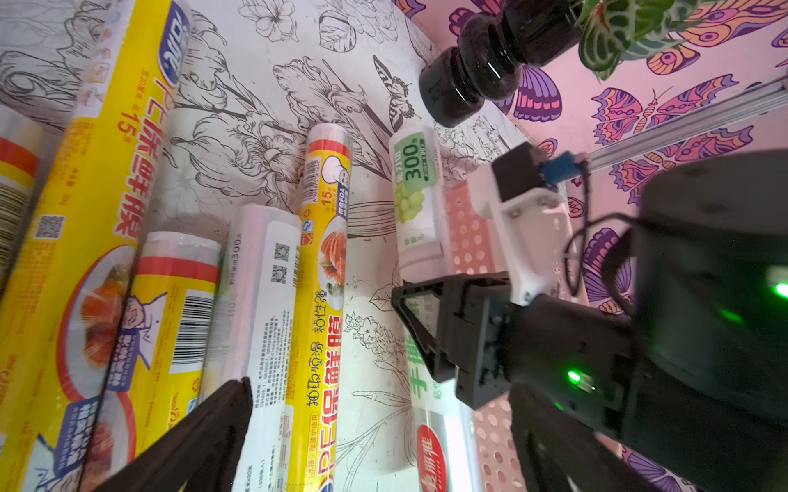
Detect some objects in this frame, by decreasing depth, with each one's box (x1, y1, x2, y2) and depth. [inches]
black vase: [419, 0, 580, 128]; 12.8 in
green leaf plant: [573, 0, 709, 80]; 8.2 in
yellow cling film box: [280, 124, 351, 492]; 6.6 in
yellow cling film box: [80, 232, 220, 492]; 5.3 in
yellow cling film box: [0, 0, 191, 491]; 4.7 in

